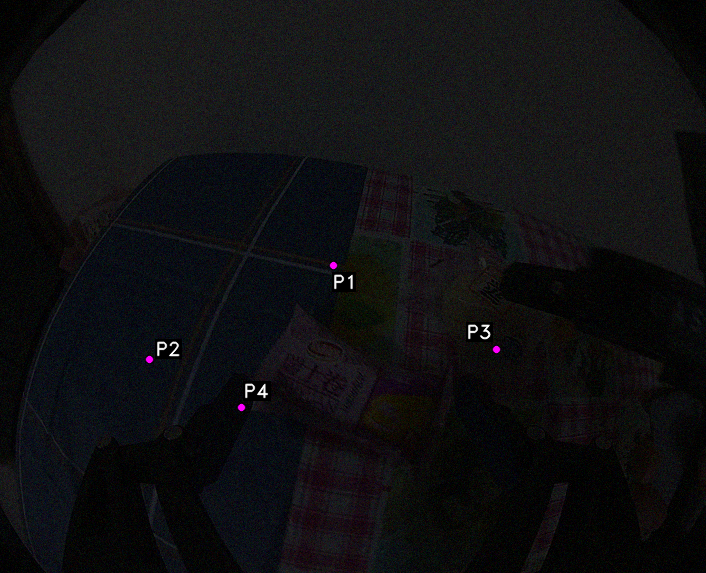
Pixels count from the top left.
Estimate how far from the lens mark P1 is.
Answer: 8.0 inches
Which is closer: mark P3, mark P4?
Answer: Mark P4
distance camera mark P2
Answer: 5.9 inches
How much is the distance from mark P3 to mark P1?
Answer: 5.1 inches
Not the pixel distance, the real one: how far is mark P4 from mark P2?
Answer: 4.5 inches
